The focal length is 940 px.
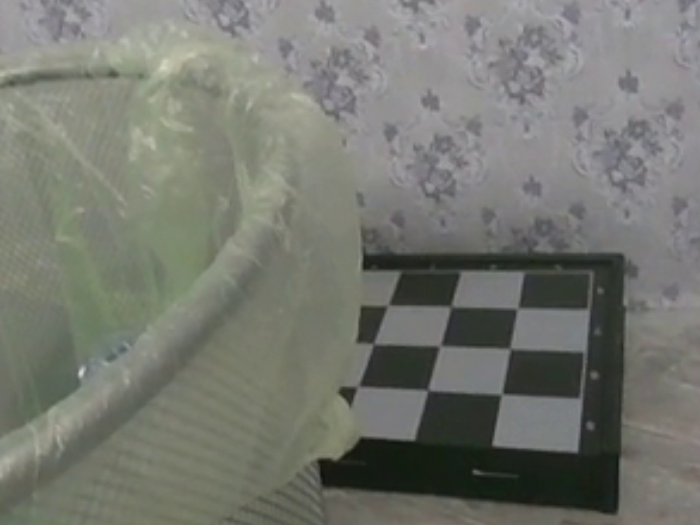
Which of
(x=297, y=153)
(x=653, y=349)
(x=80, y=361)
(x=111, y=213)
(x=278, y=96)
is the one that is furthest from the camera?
(x=653, y=349)

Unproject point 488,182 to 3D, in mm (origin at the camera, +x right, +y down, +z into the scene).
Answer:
(88, -52, 621)

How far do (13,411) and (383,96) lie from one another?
0.315m

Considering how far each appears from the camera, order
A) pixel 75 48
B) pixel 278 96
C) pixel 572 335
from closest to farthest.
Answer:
pixel 278 96
pixel 75 48
pixel 572 335

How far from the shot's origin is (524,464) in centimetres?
47.9

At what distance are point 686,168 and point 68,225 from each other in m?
0.394

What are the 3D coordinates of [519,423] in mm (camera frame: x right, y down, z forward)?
(85, 83, 490)

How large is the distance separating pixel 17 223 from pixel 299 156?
183 mm

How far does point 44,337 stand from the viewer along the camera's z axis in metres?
0.387

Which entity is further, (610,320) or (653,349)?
(653,349)

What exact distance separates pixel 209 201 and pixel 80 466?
0.500 feet

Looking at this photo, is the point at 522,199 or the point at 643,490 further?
the point at 522,199

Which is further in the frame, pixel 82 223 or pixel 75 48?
pixel 82 223

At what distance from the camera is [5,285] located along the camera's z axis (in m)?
0.374

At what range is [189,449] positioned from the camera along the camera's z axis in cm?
18.1

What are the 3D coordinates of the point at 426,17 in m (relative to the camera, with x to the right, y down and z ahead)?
(0.044, -0.146, 0.571)

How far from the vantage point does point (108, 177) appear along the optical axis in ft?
1.121

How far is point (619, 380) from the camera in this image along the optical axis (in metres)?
0.510

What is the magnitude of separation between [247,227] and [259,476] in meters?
0.057

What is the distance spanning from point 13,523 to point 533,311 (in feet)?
1.482

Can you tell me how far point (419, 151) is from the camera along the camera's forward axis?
0.618 m

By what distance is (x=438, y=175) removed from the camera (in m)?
0.625

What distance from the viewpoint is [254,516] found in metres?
0.219
